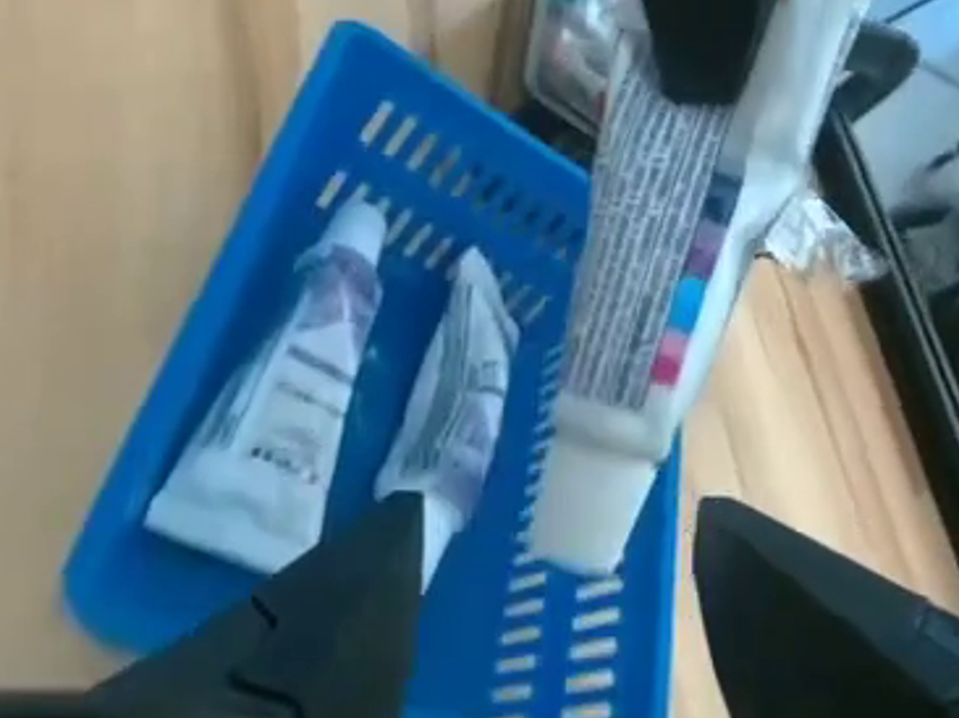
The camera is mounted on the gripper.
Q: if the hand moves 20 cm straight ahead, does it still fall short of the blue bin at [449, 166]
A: No.
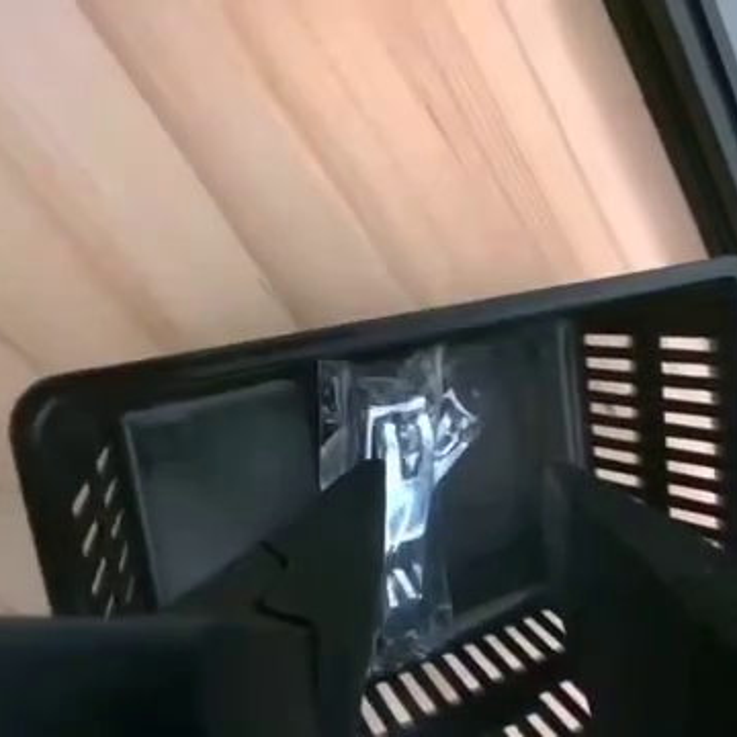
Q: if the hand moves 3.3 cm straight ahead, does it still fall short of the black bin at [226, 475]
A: Yes.
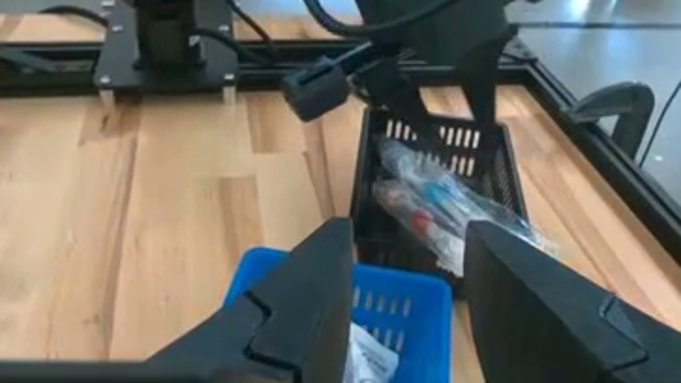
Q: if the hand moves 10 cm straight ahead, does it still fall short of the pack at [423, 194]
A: Yes.
